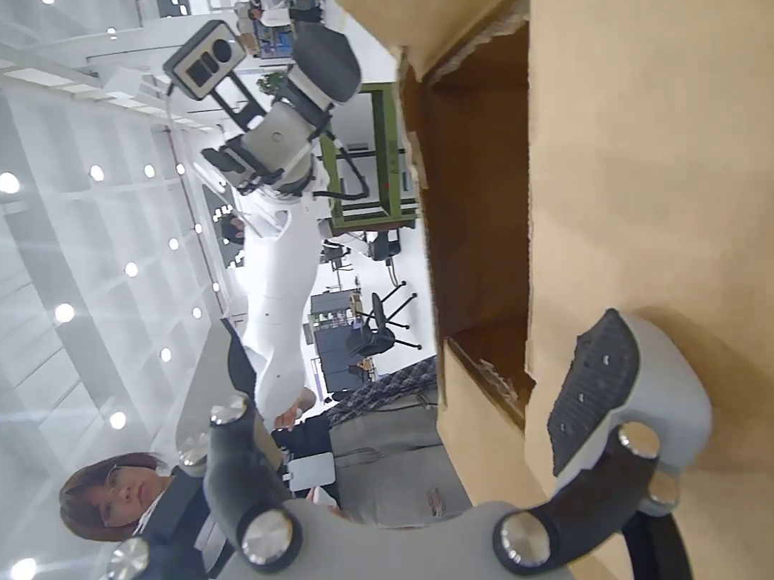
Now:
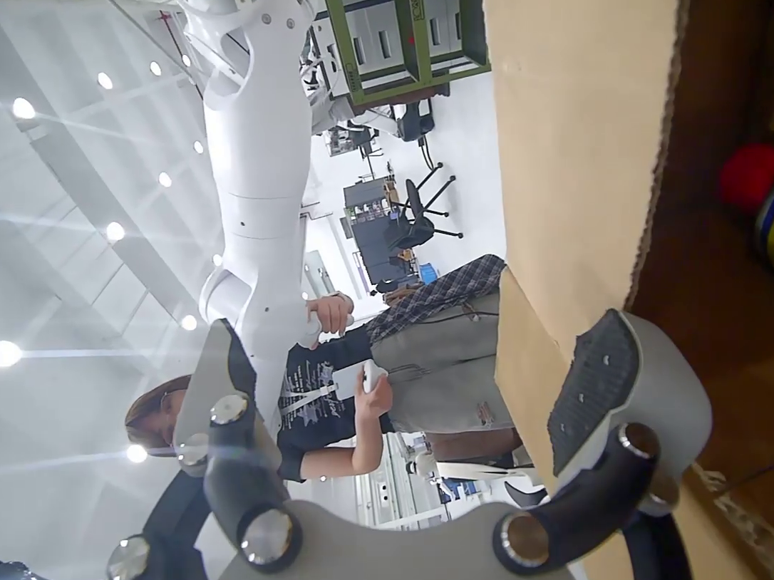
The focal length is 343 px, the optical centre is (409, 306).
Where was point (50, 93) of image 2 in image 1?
[38, 175]
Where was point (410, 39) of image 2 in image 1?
[386, 185]
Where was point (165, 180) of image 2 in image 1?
[132, 270]
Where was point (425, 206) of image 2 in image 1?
[388, 317]
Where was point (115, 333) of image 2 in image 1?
[32, 423]
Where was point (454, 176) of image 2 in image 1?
[416, 293]
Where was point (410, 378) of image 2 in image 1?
[366, 461]
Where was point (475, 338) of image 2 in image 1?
[427, 426]
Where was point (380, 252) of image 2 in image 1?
[340, 359]
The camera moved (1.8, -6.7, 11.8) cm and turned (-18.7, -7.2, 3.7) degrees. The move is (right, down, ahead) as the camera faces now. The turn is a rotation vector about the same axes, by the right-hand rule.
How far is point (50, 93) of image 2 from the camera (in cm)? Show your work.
Match in image 1: (38, 175)
Lens distortion: too large to triangulate
Depth ≈ 338.1 cm
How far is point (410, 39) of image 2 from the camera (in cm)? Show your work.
Match in image 1: (386, 185)
Lens distortion: too large to triangulate
Depth ≈ 135.4 cm
